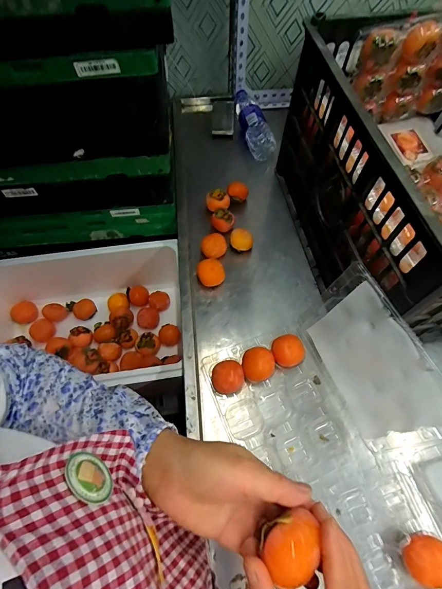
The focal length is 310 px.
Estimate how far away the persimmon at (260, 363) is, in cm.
51.0
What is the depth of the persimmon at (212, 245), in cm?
62.2
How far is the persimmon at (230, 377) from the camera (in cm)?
50.1
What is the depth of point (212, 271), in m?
0.572
